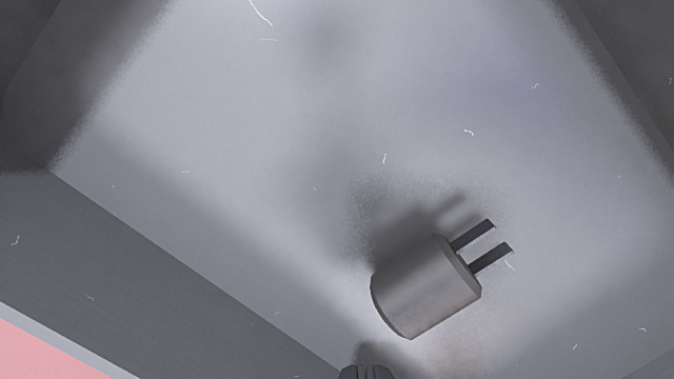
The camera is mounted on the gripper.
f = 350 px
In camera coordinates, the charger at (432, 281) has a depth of 12 centimeters.
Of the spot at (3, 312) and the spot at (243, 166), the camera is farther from the spot at (243, 166).
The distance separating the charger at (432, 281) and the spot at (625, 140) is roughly 9 centimeters.
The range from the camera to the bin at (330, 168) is 13 centimeters.
